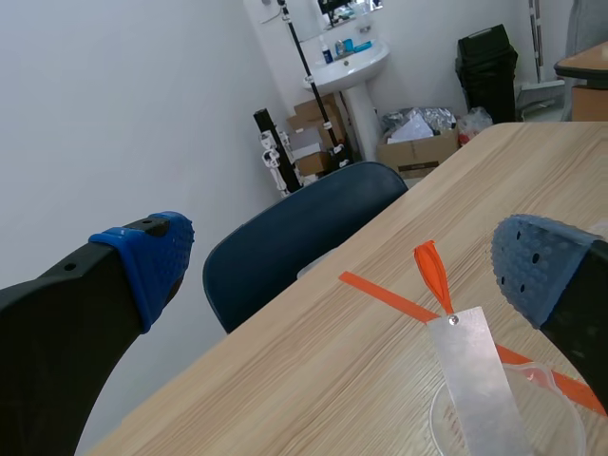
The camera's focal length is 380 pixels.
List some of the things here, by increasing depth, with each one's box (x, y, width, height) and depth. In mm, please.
- silver metal bookmark: [428, 308, 106, 148], 280 mm
- clear plastic lid: [429, 363, 157, 93], 314 mm
- dark blue chair: [202, 162, 206, 170], 691 mm
- black trash bin: [456, 25, 62, 99], 2212 mm
- clear plastic bag: [458, 107, 35, 38], 2332 mm
- white pedestal sink: [311, 40, 79, 121], 2340 mm
- black tripod: [277, 0, 75, 164], 2346 mm
- clear plastic bag: [381, 107, 75, 28], 2381 mm
- cardboard box: [376, 128, 83, 51], 2381 mm
- cardboard box: [296, 152, 36, 24], 2494 mm
- blue bottle: [319, 35, 14, 30], 2567 mm
- cardboard box: [294, 94, 53, 53], 2629 mm
- cardboard box: [287, 111, 58, 37], 2679 mm

